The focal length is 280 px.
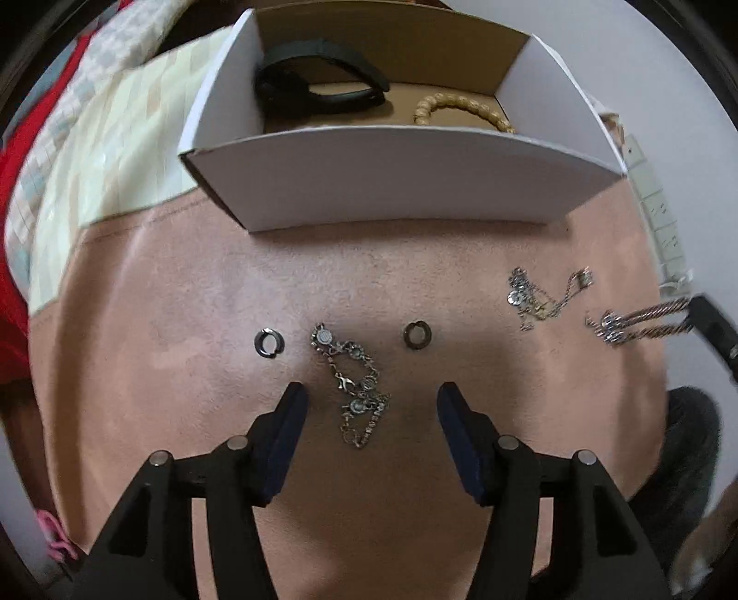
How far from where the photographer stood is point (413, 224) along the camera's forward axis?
137 mm

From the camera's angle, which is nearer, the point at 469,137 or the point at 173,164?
the point at 469,137

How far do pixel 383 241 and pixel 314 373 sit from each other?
7.1cm

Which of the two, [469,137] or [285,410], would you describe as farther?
[285,410]

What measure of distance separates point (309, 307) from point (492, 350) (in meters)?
0.09

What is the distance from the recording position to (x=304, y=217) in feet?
0.40

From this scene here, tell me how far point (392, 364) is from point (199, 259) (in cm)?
11.1

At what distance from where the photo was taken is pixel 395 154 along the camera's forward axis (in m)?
0.08

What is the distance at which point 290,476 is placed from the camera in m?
0.12

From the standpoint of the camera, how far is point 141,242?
121 millimetres

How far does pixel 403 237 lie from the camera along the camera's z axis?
0.446 feet

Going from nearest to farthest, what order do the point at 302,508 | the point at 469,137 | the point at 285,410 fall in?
the point at 469,137 → the point at 285,410 → the point at 302,508

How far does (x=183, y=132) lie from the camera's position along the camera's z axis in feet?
0.20

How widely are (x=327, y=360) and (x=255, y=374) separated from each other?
35mm

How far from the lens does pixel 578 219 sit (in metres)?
0.15

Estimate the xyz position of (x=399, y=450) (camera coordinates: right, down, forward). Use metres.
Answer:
(0.013, 0.066, 0.124)

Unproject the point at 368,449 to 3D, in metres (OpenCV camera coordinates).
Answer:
(-0.001, 0.064, 0.123)
